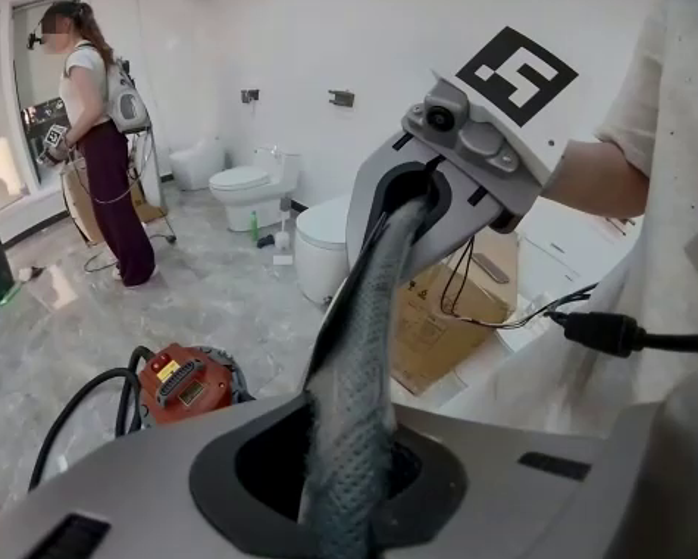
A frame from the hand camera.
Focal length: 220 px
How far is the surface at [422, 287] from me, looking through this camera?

~73.2 centimeters.

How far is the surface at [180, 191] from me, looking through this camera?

~210.3 centimeters.

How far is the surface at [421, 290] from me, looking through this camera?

~73.9 centimeters.

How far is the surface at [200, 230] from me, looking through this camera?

~161.5 centimeters.

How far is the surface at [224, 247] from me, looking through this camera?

~150.7 centimeters.

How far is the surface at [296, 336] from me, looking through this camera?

~110.9 centimeters.

